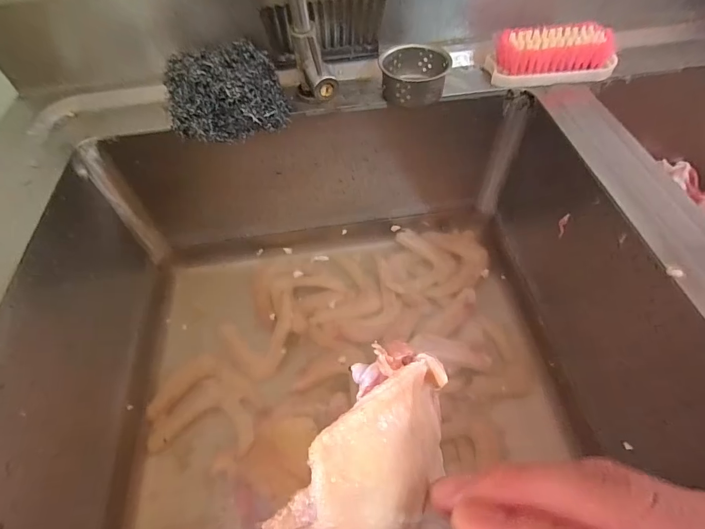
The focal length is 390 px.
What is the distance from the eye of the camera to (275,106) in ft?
1.337

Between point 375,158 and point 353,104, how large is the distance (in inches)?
3.16

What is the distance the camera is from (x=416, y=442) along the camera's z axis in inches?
5.82

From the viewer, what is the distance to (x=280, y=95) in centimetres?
41.4

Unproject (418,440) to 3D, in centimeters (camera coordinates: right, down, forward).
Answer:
(2.5, 6.8, 15.0)

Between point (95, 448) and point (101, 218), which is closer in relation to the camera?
point (95, 448)

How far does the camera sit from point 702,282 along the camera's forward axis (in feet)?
0.909

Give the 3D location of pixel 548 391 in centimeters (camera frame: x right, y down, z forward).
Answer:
(22.9, 14.9, 45.4)

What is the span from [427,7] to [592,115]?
0.220 metres

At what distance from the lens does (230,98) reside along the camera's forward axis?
1.287 ft

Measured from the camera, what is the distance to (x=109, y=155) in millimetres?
441

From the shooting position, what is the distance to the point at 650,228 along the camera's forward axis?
0.308 metres

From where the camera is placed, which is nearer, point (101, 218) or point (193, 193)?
point (101, 218)

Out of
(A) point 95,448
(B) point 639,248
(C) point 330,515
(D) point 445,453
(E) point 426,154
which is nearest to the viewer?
(C) point 330,515

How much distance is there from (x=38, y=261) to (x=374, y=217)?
0.394m

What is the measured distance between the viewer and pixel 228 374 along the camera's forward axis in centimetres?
49.0

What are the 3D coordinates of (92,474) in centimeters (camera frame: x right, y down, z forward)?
(-24.4, 19.7, 36.5)

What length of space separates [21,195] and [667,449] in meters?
0.605

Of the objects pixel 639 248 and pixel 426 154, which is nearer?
pixel 639 248

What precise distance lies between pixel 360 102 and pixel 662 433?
1.355ft

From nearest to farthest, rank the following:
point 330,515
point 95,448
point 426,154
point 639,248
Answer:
point 330,515, point 639,248, point 95,448, point 426,154

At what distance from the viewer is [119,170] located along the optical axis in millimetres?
457

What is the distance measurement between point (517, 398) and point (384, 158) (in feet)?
1.092
